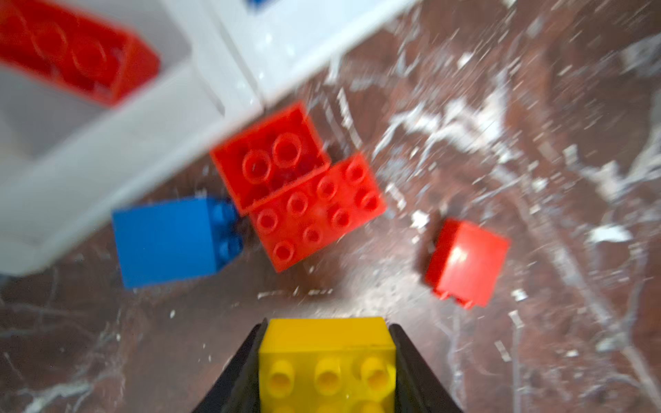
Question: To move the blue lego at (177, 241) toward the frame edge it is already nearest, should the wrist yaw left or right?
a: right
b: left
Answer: a

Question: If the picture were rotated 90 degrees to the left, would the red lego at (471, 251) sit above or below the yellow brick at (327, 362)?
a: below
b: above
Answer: b

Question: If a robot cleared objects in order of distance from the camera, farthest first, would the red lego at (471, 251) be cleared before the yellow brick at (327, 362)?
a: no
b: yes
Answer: b

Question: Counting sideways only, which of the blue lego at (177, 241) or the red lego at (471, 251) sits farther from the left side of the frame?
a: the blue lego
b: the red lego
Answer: b

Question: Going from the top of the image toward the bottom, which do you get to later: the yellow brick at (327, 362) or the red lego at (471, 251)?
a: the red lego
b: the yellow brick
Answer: b

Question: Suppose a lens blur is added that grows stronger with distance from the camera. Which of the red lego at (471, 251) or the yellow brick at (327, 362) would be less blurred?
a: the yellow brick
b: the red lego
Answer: a

